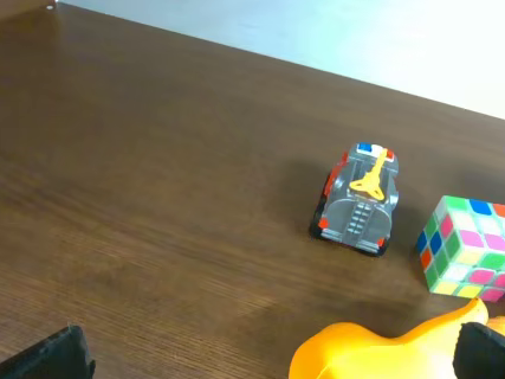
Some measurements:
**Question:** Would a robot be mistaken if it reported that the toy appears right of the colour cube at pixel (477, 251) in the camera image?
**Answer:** Yes.

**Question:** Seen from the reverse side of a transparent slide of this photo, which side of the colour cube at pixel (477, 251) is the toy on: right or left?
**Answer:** Right.

